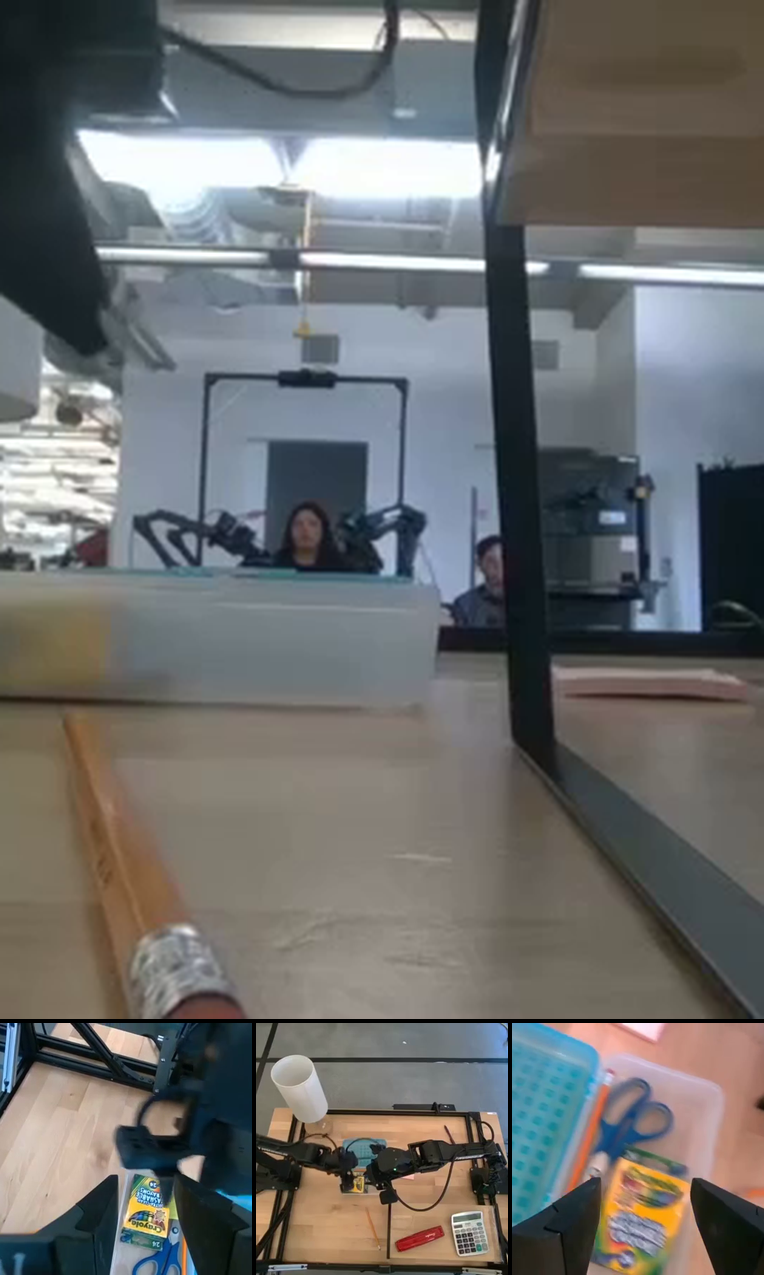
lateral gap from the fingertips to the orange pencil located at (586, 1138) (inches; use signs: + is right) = -2.0
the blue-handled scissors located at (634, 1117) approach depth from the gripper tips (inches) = 6.0
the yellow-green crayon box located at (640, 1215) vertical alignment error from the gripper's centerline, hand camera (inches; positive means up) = -2.7
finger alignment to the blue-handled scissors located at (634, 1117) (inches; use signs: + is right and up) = [0.0, 0.2]
